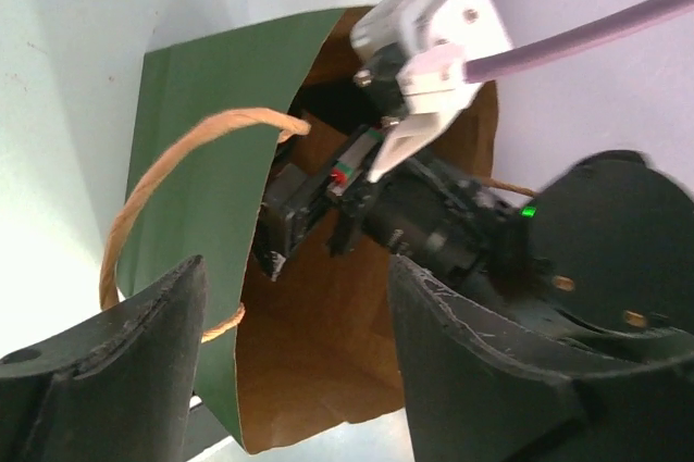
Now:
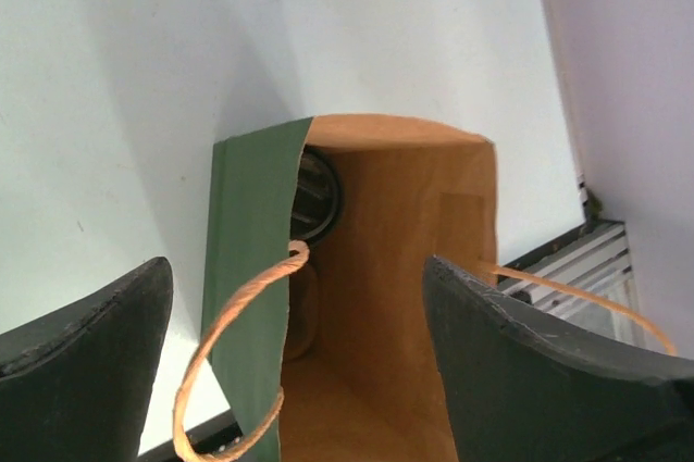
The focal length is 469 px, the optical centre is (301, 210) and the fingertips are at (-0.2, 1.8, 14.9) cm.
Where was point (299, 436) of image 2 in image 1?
[253, 366]
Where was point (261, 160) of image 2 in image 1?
[232, 60]
